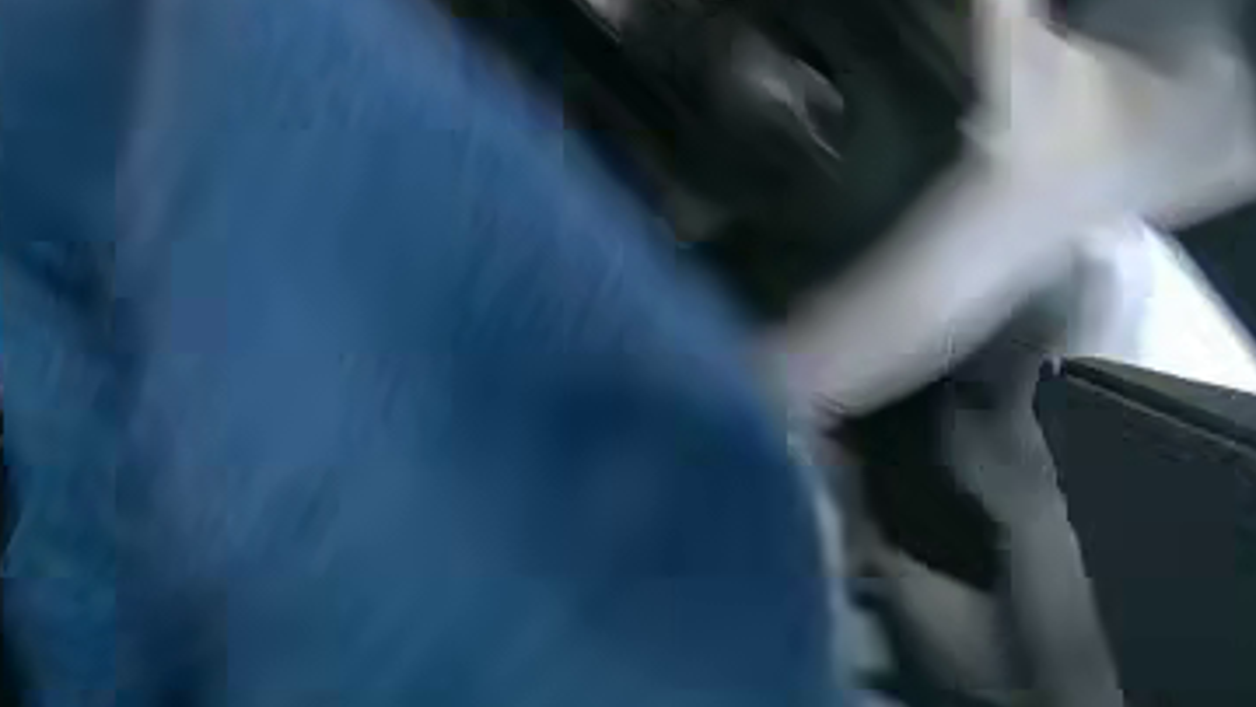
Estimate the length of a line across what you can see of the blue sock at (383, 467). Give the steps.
Physical span ~ 4.8 cm
Edges: (11, 534), (766, 399)
Span in pixels = sqrt((766 - 11)**2 + (534 - 399)**2) = 767 px
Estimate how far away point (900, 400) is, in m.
0.167
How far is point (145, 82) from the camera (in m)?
0.074
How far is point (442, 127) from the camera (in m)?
0.079
